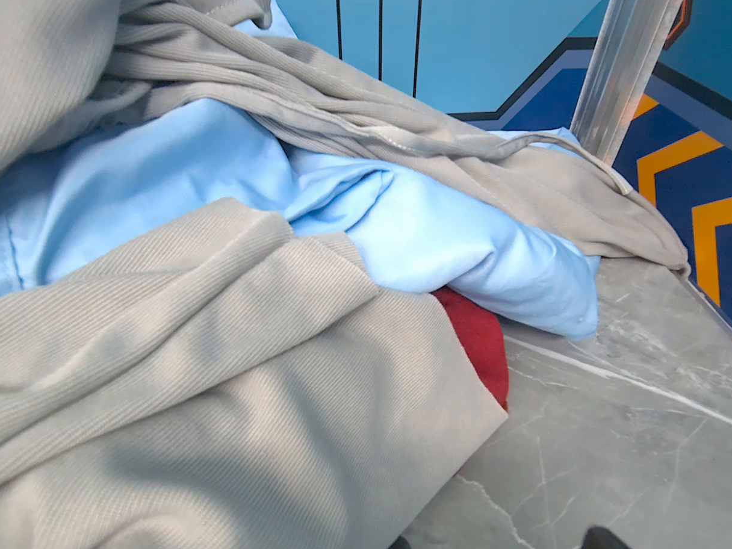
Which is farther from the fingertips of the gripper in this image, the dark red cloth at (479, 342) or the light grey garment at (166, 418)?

The dark red cloth

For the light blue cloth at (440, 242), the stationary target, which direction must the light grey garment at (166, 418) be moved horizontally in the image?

Right

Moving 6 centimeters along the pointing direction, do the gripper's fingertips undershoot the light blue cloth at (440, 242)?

Yep

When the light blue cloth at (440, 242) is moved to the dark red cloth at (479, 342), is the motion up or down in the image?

Down

